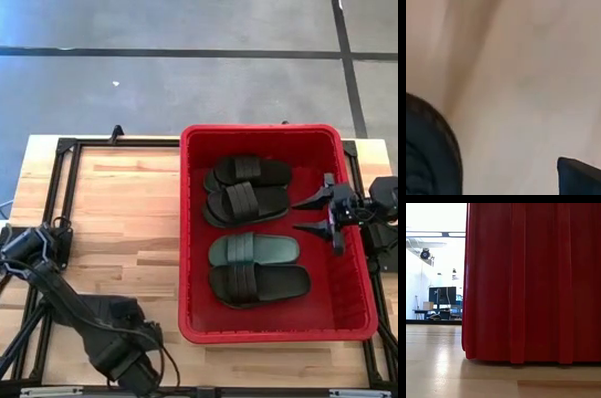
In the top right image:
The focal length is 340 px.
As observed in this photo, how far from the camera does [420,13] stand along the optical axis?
6.43 inches

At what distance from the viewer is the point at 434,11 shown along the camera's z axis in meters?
0.164

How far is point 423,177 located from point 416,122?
0.060 ft

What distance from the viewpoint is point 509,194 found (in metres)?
0.189

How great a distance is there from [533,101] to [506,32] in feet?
0.120

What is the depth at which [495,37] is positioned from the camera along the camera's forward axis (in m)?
0.168

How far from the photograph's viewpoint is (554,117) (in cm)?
17.9

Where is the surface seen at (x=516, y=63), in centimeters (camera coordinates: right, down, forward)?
(0.6, -1.7, 17.2)

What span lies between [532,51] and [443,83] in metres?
0.045

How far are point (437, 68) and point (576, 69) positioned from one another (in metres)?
0.066

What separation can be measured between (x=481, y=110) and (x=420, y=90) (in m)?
0.034

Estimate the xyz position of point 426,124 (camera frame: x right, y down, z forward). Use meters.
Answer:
(-0.024, 0.008, 0.103)

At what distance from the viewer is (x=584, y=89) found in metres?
0.176

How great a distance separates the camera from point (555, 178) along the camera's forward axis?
18.7cm

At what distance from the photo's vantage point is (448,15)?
16.4 centimetres

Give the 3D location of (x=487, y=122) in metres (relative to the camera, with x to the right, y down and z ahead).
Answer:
(-0.009, 0.013, 0.178)

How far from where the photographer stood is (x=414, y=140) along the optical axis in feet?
0.332

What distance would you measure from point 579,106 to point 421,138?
9.8cm
